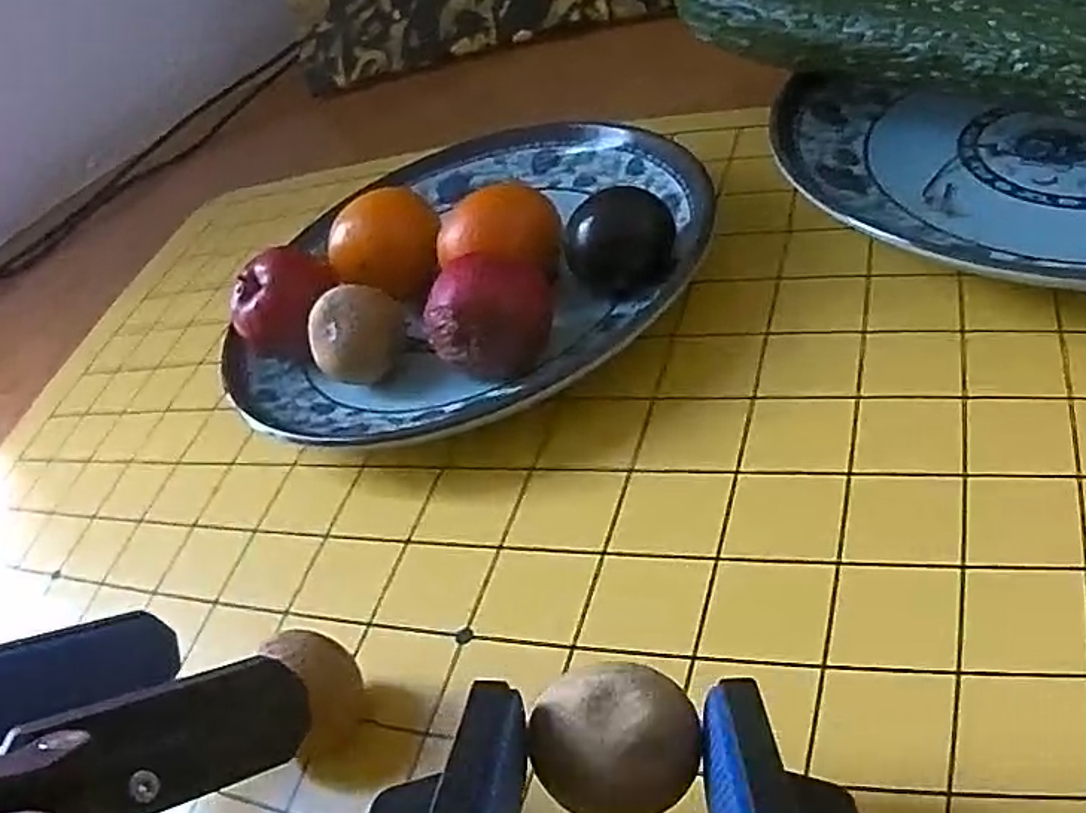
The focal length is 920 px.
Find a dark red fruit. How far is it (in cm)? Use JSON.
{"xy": [487, 307], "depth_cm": 20.7}
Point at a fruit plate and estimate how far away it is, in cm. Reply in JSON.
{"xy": [571, 160], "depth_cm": 28.8}
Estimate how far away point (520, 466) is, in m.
0.208
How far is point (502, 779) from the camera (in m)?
0.101
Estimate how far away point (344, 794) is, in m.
0.159
